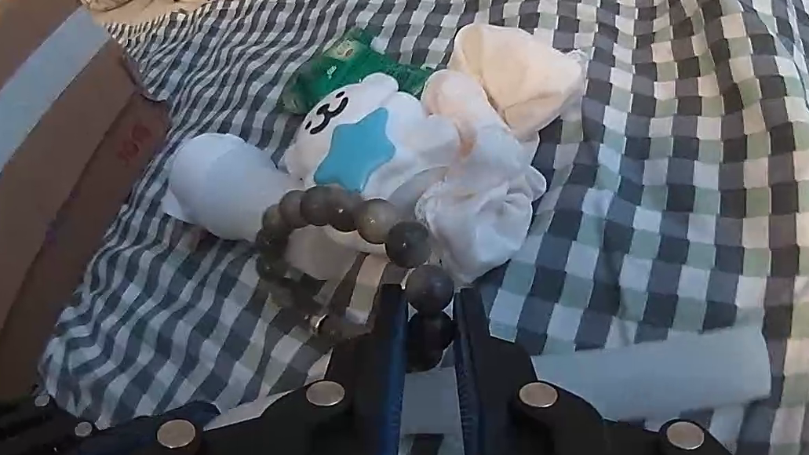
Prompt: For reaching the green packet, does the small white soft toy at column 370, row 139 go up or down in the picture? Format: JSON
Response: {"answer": "up"}

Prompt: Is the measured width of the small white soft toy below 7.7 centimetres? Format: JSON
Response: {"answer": true}

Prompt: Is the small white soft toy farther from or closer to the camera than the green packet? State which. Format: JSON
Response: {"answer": "closer"}

